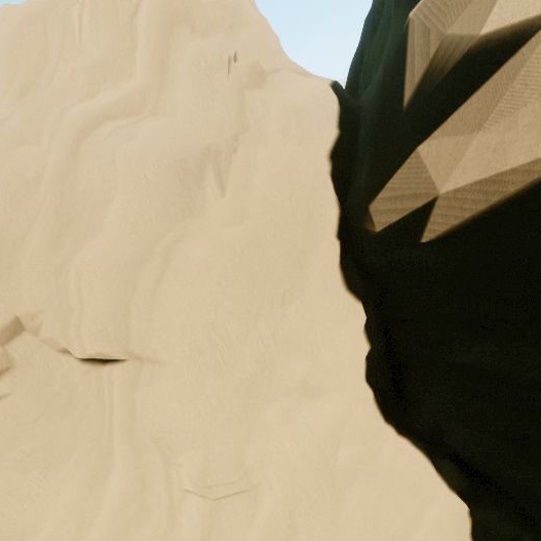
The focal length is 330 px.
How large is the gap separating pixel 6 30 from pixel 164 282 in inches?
319

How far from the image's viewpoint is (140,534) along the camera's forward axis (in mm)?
6256

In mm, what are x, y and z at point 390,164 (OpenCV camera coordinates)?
(1781, -1563, 4956)

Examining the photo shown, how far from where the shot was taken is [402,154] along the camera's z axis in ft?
15.4

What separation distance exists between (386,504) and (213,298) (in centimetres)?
598

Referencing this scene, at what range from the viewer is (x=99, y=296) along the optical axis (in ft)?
18.8

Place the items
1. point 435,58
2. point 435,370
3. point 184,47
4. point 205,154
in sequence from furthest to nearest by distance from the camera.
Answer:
point 435,370 > point 184,47 > point 205,154 > point 435,58

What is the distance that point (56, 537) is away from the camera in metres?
6.11

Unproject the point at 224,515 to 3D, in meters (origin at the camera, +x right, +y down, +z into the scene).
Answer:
(-0.85, 4.49, 5.85)

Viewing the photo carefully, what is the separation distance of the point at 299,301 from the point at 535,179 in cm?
371

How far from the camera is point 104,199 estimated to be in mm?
6026

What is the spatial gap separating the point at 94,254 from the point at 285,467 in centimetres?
507

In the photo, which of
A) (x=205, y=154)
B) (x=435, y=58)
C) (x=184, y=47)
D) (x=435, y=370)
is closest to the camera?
(x=435, y=58)

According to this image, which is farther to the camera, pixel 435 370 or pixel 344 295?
pixel 435 370

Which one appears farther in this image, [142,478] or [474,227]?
[142,478]

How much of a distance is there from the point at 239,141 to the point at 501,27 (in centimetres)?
426

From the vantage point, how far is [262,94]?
6596mm

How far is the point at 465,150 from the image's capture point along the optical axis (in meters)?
3.76

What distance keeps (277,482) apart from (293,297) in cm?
331

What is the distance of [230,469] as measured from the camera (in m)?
5.43

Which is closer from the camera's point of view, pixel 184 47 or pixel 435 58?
pixel 435 58

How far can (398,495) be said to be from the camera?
7350 mm

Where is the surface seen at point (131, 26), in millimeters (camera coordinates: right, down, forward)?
(-2802, -4923, 6748)
